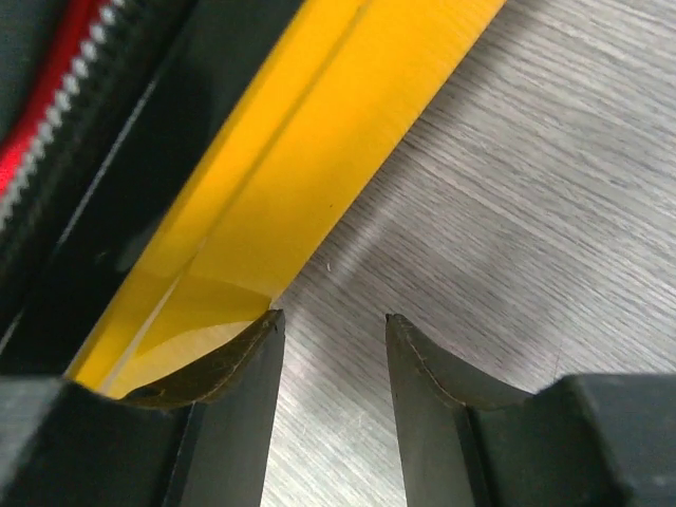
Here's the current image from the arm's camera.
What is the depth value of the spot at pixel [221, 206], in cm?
About 10 cm
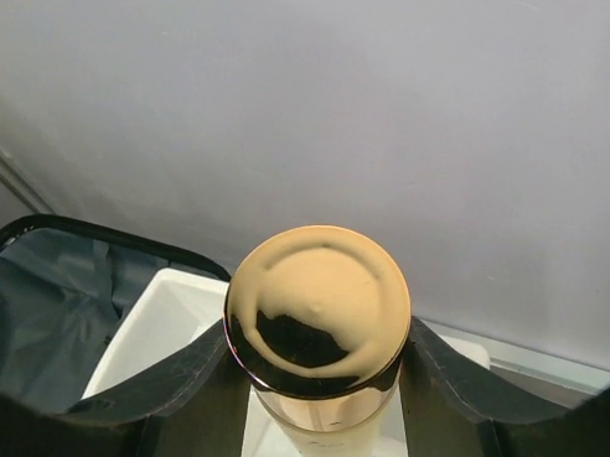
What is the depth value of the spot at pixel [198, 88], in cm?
About 43 cm
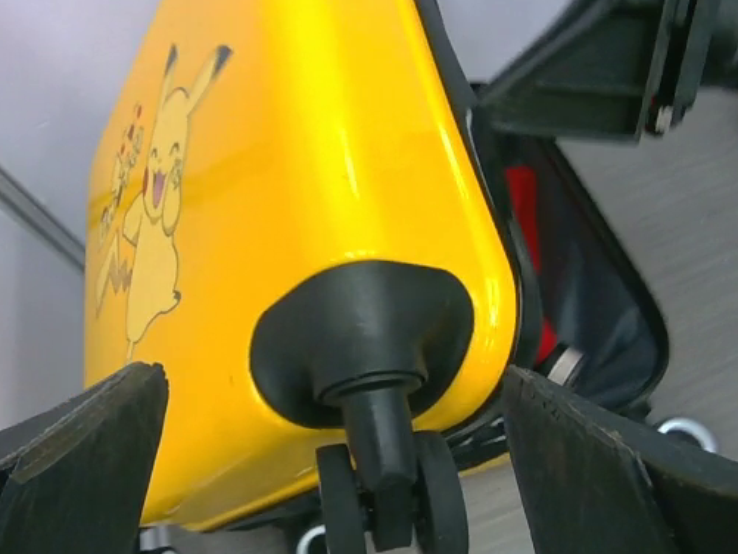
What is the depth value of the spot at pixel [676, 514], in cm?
About 7 cm
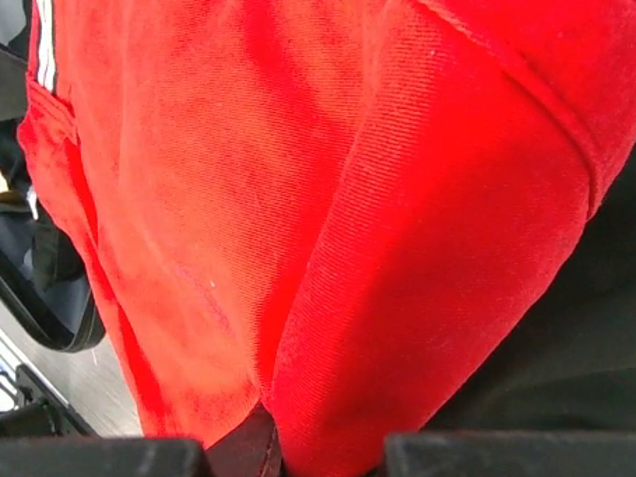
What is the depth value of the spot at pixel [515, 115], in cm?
About 9 cm
